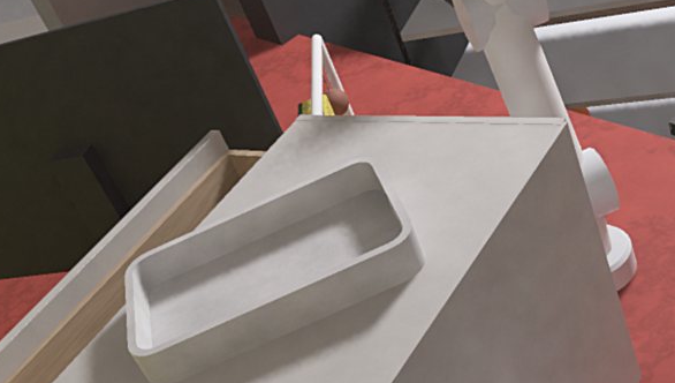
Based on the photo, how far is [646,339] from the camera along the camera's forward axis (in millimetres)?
1017

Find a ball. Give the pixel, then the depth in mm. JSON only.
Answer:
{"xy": [338, 100], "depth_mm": 1380}

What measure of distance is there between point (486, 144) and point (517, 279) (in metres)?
0.12

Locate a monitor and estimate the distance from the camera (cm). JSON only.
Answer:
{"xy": [70, 126], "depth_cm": 119.5}

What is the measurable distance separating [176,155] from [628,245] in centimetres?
51.6

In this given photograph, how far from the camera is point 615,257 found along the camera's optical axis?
107.7 centimetres

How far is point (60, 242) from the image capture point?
133.4 cm

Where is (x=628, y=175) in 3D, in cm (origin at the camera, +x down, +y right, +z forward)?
(-1.9, 35.2, 123.9)

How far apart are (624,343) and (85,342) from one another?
506 mm

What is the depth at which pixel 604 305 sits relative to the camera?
90.4cm

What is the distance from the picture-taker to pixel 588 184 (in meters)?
1.03

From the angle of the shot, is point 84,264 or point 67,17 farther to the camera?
point 67,17

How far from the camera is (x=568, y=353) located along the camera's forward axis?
2.806ft

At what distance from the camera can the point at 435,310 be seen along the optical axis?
69.8 cm

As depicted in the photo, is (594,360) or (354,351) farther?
(594,360)

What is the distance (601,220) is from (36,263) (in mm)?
762

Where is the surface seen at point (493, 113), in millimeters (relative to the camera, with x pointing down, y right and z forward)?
(-112, 225, 1468)

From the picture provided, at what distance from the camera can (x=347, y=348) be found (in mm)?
699
